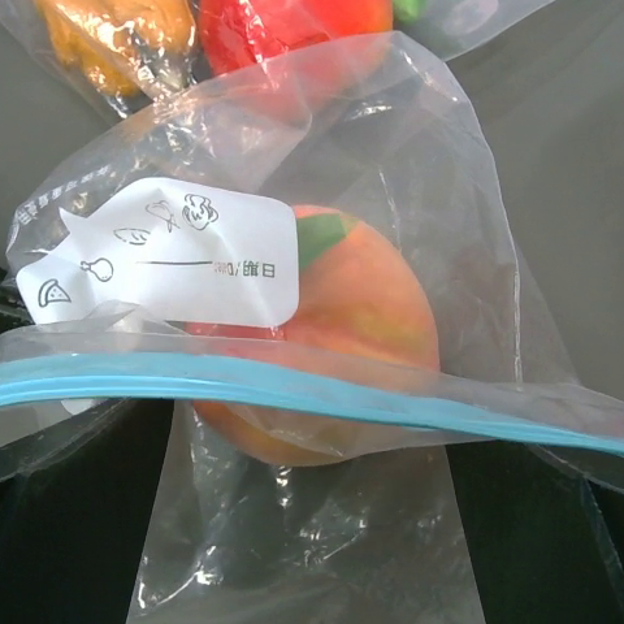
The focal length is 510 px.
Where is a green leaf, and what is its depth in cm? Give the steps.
Position in the image: (320, 233)
Edge pixels: (306, 217), (330, 248)
Span in pixels = sqrt((330 - 306)^2 + (248 - 217)^2) = 39 px
Actual span: about 1.1 cm
Depth = focal length * actual span / span in pixels = 510 * 1.1 / 39 = 14.4 cm
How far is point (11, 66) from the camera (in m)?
0.260
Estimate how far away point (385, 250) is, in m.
0.148
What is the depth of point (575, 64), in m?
0.247
